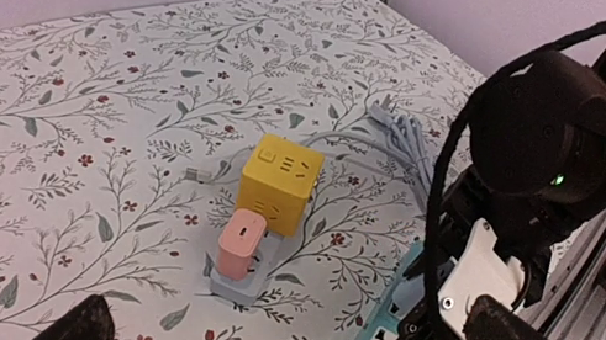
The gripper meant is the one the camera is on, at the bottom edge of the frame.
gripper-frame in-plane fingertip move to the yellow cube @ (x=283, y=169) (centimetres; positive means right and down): [-1, 11]
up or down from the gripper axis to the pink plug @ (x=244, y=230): down
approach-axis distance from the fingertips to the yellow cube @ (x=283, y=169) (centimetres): 24
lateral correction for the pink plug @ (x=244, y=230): left
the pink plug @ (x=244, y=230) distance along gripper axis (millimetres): 187
